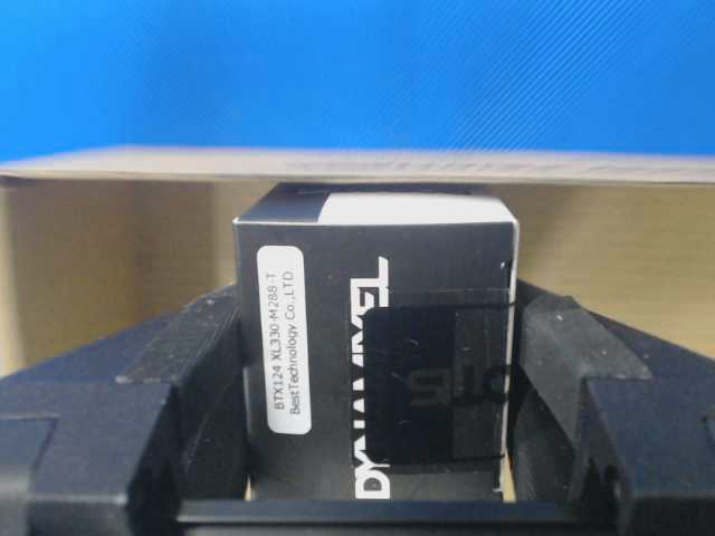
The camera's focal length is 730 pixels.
**Along the camera's viewing axis, how much farther is the surface at 382,403 than the surface at 618,446? Report lengths in meters. Format: JSON**
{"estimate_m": 0.040}

**distance camera the surface at 599,318
Report lengths in meters. Format: JSON**
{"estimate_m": 0.117}

**Which is nearer to us in this shot, the surface at 159,145 or the black box near 375,334? Format: JSON**
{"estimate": "black box near 375,334"}

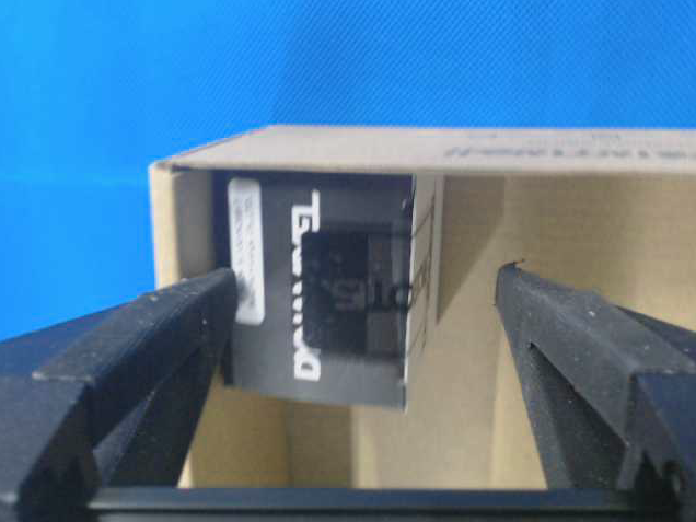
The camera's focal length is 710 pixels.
**distance camera the black box near 321,327
Report lengths in meters. Format: JSON**
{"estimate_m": 0.177}

**Which is nearer to us in this shot, the cardboard box near 468,369 or the surface at 68,461? Format: JSON**
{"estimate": "surface at 68,461"}

